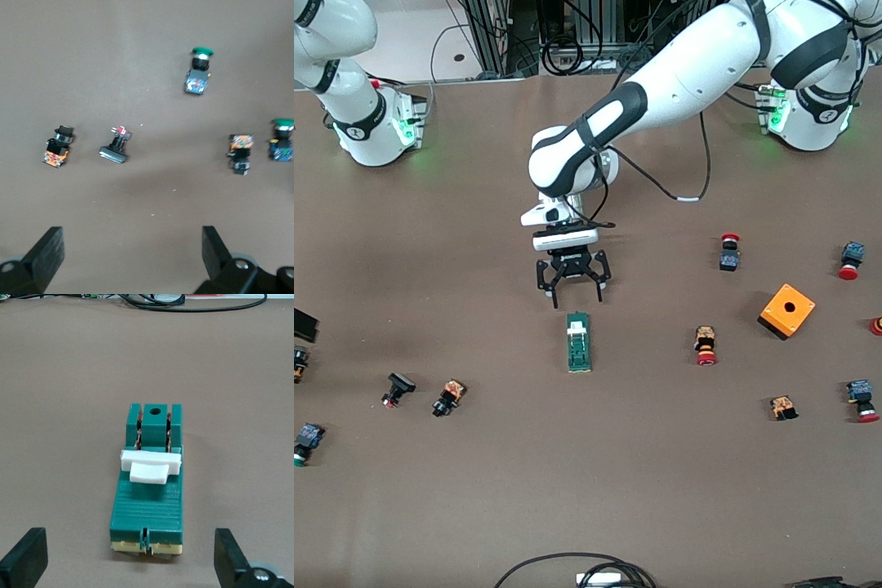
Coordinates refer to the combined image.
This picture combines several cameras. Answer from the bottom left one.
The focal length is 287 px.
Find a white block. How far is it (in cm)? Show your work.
Pixel: (151, 467)
Opposite edges: (122, 465), (179, 468)
Size in the image = √((179 − 122)² + (468 − 465)²) = 57 px
Real size ≈ 3.7 cm
Distance = focal length × real size / size in the image = 287 × 3.7 / 57 = 18.6 cm
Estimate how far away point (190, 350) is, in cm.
39.7
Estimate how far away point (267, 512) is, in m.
0.20
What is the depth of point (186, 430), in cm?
27.1
